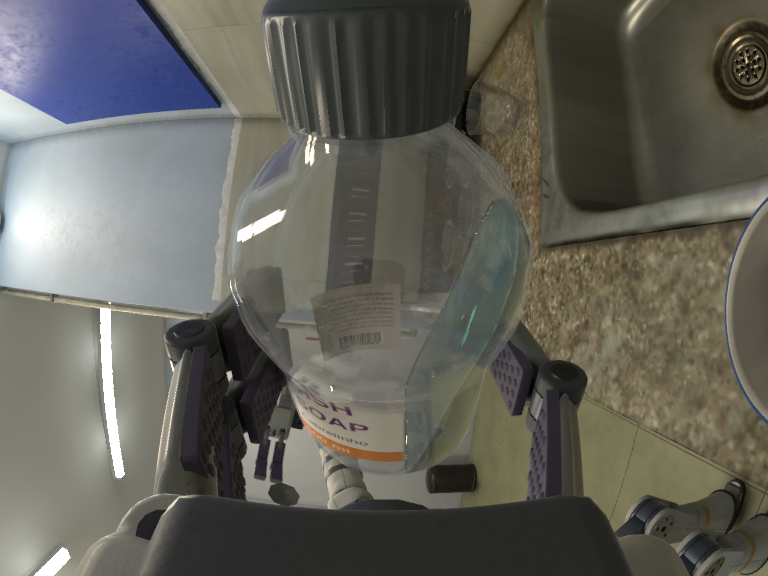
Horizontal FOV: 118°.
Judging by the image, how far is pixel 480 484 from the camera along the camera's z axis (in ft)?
8.327

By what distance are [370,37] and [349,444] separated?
0.446 feet

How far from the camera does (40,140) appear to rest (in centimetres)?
94.3

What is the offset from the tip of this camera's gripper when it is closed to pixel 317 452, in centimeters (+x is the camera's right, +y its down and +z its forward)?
(-54.3, 132.7, 268.2)

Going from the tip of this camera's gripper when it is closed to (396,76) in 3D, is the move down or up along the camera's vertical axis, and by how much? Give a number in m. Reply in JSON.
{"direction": "up", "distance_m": 0.045}

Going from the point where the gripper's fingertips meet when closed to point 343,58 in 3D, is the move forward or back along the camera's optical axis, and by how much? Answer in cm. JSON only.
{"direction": "back", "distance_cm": 9.2}

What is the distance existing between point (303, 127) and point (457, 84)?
2.4 cm

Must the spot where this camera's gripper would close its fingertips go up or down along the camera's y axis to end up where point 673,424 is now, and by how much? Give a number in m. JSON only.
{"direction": "down", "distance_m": 0.077}

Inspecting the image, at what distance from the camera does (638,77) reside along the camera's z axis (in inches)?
14.81

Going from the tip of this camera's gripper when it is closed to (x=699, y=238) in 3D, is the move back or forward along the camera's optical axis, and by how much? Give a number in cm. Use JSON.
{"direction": "forward", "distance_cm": 5.5}

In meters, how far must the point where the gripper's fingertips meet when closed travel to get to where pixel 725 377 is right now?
0.213

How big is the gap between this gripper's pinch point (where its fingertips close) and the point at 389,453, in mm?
49

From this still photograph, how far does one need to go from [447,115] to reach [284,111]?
25mm

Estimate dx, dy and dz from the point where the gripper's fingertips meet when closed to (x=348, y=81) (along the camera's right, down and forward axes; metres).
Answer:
(-0.004, -0.045, -0.089)

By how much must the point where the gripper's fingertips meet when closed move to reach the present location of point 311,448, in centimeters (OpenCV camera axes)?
(-59.0, 129.0, 267.7)

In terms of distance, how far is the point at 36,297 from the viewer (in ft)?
3.298

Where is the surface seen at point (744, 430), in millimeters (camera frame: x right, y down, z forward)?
(207, 82, 131)

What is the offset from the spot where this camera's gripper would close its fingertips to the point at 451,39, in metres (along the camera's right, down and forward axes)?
(0.010, -0.051, -0.090)

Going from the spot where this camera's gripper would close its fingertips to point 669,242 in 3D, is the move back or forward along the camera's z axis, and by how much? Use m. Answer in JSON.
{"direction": "forward", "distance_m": 0.085}

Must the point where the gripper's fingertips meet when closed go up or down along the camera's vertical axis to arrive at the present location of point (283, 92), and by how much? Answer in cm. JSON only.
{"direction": "up", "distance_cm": 4.7}
